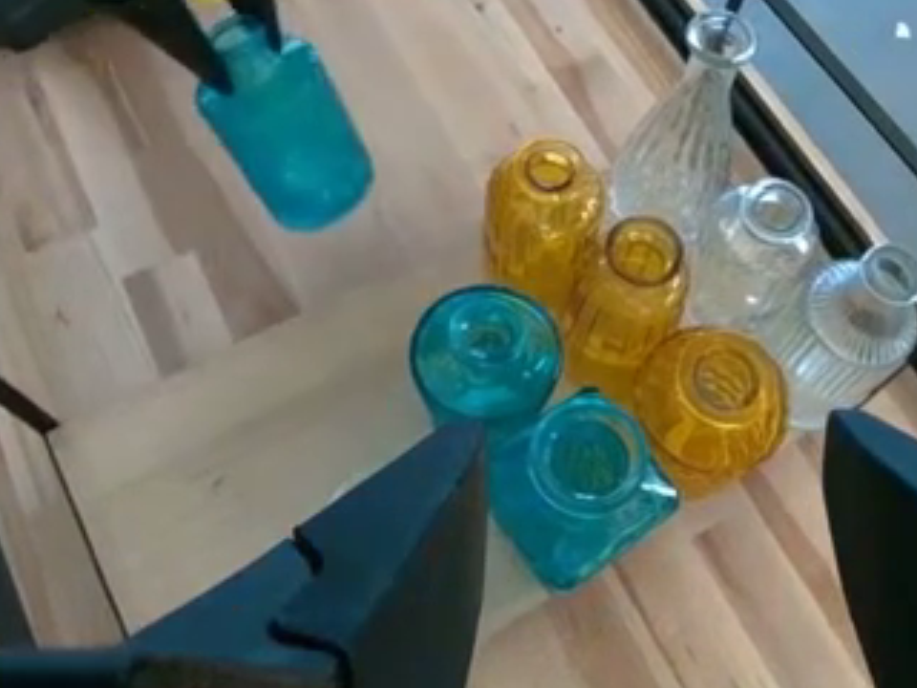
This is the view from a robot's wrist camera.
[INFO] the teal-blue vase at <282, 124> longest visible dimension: 11 centimeters
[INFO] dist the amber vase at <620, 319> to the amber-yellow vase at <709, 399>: 6 centimeters
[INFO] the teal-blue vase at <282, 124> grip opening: 6 centimeters
